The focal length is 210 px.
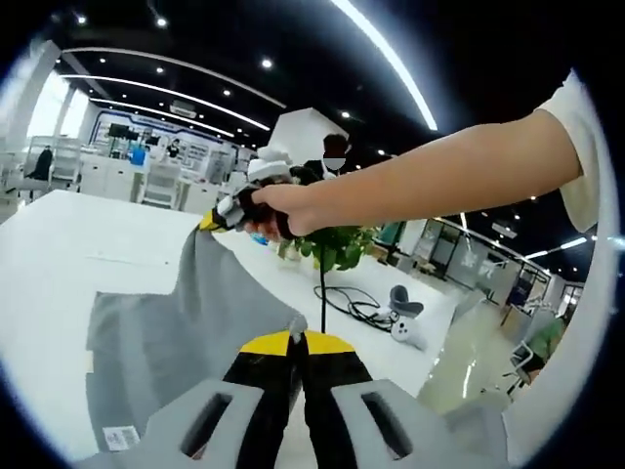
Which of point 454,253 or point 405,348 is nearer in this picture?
point 405,348

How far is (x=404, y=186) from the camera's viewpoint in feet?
0.624

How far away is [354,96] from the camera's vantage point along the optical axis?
266.5 cm

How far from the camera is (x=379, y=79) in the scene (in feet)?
6.751

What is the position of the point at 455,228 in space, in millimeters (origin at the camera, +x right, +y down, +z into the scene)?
(4757, -346, 5354)

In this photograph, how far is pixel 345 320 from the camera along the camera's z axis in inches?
21.98

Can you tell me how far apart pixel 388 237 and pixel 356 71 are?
225.2 centimetres

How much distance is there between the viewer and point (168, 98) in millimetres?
3717

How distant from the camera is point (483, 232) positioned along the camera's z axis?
4.629 m

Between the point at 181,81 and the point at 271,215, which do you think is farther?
the point at 181,81

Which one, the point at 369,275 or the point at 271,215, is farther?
the point at 369,275

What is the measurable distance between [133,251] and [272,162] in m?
0.467

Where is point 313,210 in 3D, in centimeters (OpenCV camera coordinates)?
(1.0, -3.6, 26.4)

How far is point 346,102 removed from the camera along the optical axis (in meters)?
2.911

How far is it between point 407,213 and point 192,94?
5547 millimetres

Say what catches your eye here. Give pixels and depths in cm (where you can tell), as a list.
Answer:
- towel [186, 332]: 26.5 cm
- short white sleeve [587, 140]

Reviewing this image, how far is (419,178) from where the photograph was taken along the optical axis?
0.587ft

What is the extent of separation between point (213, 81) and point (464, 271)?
26.996 ft
